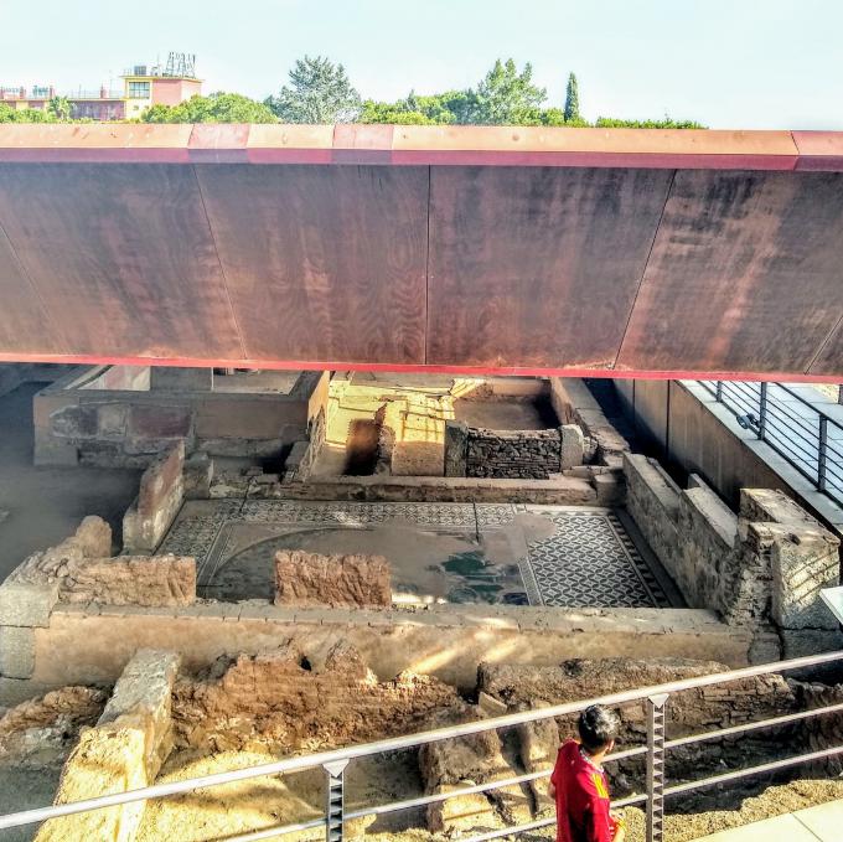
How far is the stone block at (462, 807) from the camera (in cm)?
378.7
